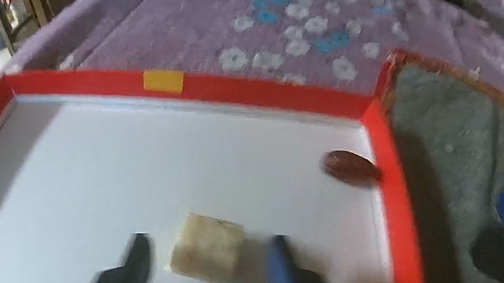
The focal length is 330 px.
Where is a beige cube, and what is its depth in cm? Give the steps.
Position in the image: (207, 250)
Opposite edges: (177, 241), (238, 257)
Size in the image = sqrt((238 - 177)^2 + (257 - 241)^2) = 63 px
True size: about 2.5 cm
Distance from the camera = focal length * true size / size in the image = 330 * 2.5 / 63 = 13.1 cm
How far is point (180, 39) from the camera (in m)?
0.258
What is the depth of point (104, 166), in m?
0.181
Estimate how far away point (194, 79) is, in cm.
19.2
